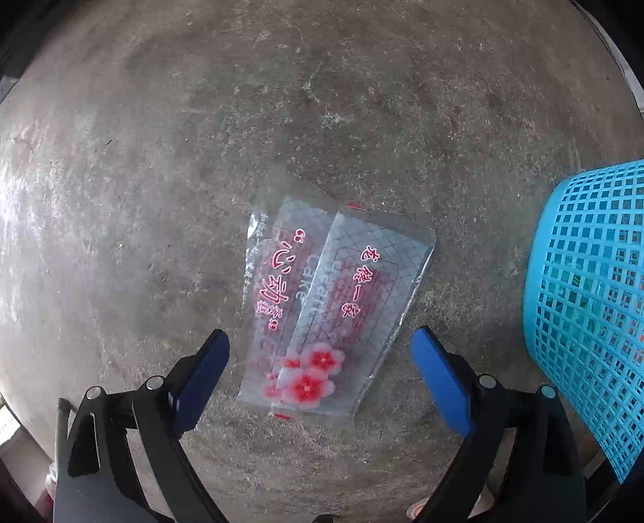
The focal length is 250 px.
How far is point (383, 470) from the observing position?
6.79 inches

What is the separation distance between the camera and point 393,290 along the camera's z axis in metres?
0.134

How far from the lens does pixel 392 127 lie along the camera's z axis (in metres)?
0.116

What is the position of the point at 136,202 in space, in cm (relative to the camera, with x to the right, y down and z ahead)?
(-11.1, -3.9, 11.7)

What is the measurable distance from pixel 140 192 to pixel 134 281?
56mm

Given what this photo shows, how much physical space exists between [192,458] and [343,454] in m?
0.145

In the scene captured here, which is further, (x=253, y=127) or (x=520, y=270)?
(x=520, y=270)

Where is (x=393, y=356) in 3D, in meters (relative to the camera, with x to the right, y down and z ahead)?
(0.046, 0.055, 0.142)

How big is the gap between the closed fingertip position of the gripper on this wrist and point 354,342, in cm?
2.3

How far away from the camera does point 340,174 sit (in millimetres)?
121

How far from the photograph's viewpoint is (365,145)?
0.388 feet

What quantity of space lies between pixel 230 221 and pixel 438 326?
13.6 cm

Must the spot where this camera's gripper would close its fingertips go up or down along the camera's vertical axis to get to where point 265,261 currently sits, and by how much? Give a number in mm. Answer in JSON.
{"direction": "up", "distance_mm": 39}

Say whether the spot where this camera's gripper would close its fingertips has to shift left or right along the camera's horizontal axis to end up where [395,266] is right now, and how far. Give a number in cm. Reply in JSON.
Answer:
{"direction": "right", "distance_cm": 4.0}

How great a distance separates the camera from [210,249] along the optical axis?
12.6 cm

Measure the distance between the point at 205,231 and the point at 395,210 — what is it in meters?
0.102

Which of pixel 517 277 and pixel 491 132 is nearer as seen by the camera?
pixel 491 132

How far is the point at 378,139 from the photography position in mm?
118

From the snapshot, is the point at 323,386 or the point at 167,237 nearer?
the point at 167,237

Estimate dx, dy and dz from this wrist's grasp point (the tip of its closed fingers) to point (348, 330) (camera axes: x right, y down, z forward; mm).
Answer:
(16, -1, 8)

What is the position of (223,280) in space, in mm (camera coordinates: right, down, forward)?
(-52, 7, 130)

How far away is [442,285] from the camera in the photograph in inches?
5.31

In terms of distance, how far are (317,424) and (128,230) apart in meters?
0.183

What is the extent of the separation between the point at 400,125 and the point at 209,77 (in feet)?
0.381

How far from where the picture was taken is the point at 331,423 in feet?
0.504
